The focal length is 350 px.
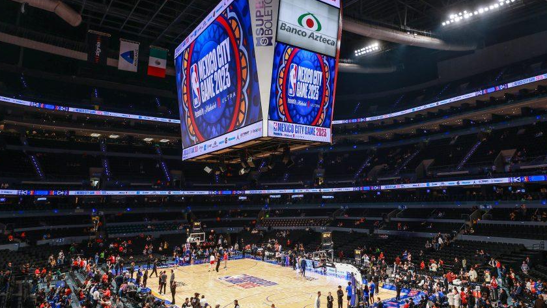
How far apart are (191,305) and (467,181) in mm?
26319

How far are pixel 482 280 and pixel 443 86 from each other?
2698 centimetres

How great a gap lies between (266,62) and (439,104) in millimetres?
31203

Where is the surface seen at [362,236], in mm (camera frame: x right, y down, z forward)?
(9755, 8958, 36838)

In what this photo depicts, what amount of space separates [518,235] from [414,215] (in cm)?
1187

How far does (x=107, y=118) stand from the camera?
42946 millimetres

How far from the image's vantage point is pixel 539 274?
18.8 m

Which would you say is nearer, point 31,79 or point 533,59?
point 533,59

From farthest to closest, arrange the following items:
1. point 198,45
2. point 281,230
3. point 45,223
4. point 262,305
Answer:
point 281,230 > point 45,223 > point 262,305 > point 198,45

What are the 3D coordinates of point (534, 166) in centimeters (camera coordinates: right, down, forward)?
(2156, 101, 2701)

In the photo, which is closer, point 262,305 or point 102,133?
point 262,305

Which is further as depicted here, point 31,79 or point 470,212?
point 31,79

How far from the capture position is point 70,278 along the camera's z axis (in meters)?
25.2

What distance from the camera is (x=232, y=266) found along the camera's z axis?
102ft

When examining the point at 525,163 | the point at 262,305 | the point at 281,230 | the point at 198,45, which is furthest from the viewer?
the point at 281,230

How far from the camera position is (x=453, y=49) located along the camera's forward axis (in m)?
32.1

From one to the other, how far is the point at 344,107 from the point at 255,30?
40414 mm

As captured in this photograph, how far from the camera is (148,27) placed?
31.3 meters

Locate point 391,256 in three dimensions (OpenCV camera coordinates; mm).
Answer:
(10283, 8911, 29108)

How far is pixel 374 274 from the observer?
74.7 ft

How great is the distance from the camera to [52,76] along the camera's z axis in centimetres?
4265

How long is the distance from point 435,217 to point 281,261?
52.0 ft

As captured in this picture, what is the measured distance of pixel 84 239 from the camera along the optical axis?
35.6 m
